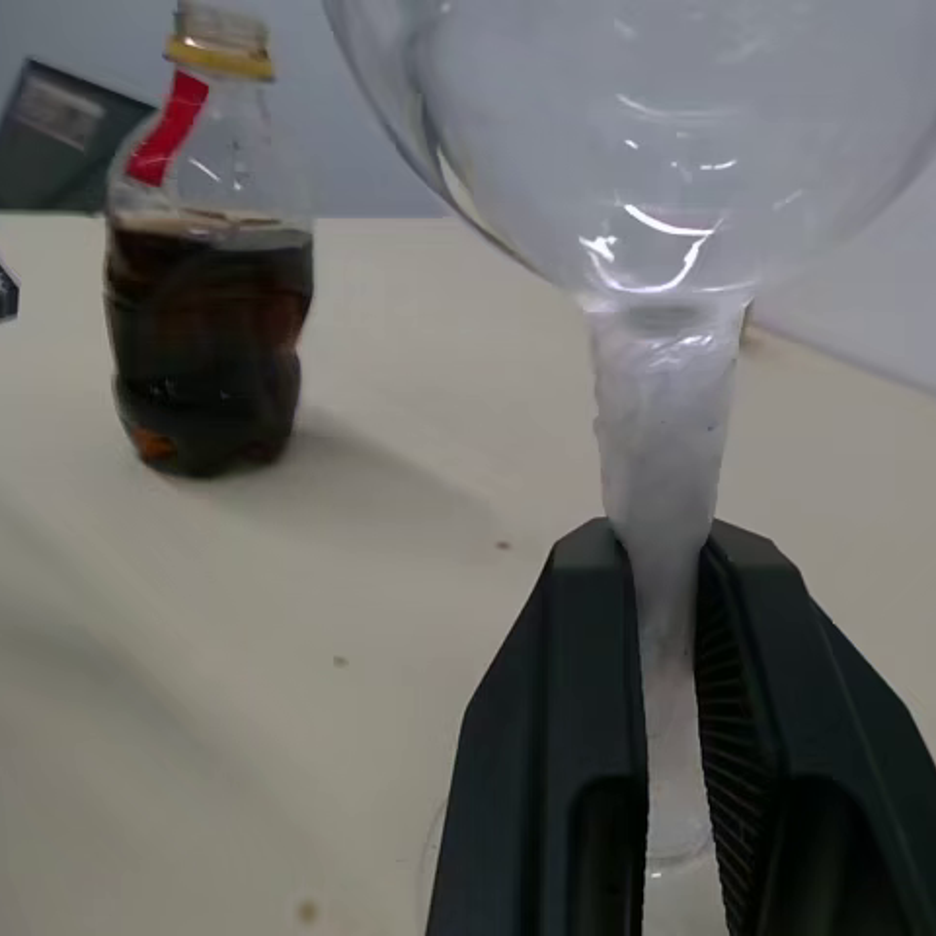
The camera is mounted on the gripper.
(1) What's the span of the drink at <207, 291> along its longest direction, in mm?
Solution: About 93 millimeters
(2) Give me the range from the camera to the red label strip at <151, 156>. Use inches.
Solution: About 9.8 inches
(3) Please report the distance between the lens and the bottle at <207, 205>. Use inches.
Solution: About 9.9 inches
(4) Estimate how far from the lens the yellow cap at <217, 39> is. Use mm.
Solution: About 251 millimeters
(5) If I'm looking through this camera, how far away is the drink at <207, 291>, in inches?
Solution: About 10.1 inches
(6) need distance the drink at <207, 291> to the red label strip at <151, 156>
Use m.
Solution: About 0.047 meters
